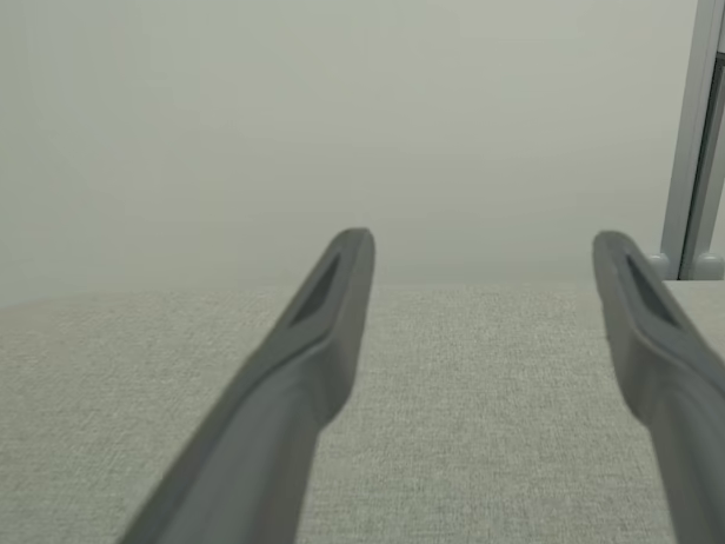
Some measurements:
distance from camera to the point at column 397, row 436 (inches)? Digits only. 11.5
I'm trying to figure out if the point at column 320, row 2 or the point at column 476, row 491 is closer to the camera. Which? point at column 476, row 491
Check which of the point at column 227, row 14 and the point at column 498, row 393 is farther from the camera. point at column 227, row 14
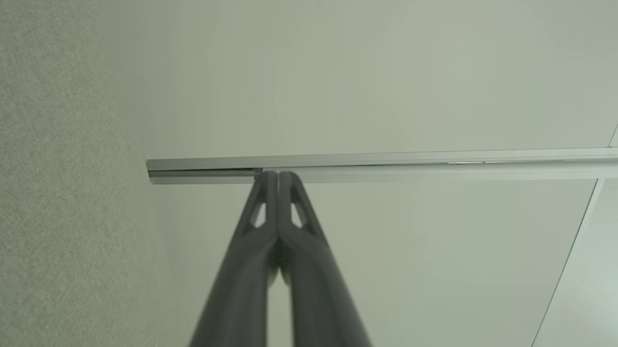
distance from camera to the point at column 255, row 30 (inches)? Digits only. 24.6
I'm trying to figure out if the point at column 6, row 205 or the point at column 397, row 197 is closer to the camera. Which? point at column 6, row 205
Check which of the point at column 564, row 216 and the point at column 406, row 101 is farther from the camera. point at column 564, row 216
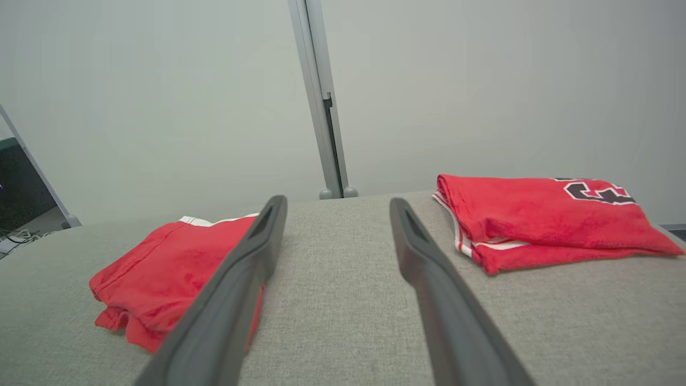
distance from camera to the point at column 375, row 328 (inches)? Digits only. 8.4
I'm trying to figure out if the point at column 107, row 294 or the point at column 542, row 220 is closer to the camera. Which? point at column 107, row 294
Check which of the point at column 103, row 272 and the point at column 574, row 114 is farther from the camera. point at column 574, row 114
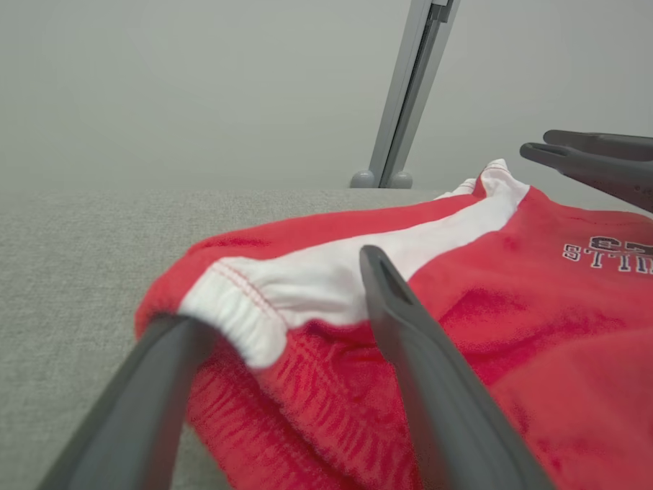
distance from camera to the point at column 153, row 450 (inches)? Digits only. 2.2
I'm trying to figure out if the point at column 642, row 308 or the point at column 110, row 215 is closer to the camera. Which? point at column 642, row 308
Check which of the point at column 489, row 24 and the point at column 214, row 228 is farther from the camera. point at column 489, row 24
